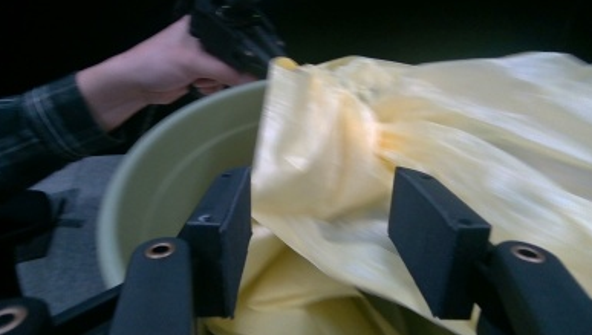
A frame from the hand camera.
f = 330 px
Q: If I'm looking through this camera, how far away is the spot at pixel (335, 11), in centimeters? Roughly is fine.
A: It's roughly 114 centimeters from the lens.
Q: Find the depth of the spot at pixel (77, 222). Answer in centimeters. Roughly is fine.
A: That's 128 centimeters.
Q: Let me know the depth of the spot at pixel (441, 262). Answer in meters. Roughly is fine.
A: Estimated at 0.08 meters.
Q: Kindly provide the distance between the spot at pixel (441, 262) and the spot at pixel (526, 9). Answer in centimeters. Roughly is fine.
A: Somewhere around 166 centimeters.
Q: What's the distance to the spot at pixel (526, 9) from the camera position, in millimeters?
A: Close to 1329 millimeters.
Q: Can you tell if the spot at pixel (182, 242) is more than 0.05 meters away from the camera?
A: Yes
